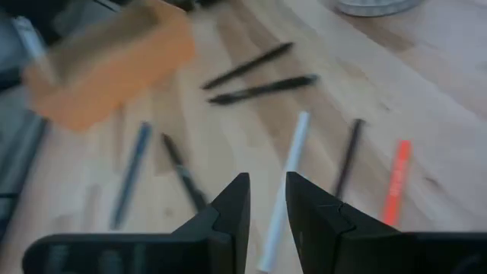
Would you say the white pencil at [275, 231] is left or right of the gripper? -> right
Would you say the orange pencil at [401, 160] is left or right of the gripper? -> right
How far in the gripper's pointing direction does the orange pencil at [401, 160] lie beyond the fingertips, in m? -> 0.092 m
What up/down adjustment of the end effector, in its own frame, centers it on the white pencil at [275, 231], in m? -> down by 0.087 m
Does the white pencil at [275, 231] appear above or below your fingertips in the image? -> below
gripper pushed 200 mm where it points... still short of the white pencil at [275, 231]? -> no
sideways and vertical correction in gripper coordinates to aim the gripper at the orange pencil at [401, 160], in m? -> right by 0.122 m and down by 0.036 m
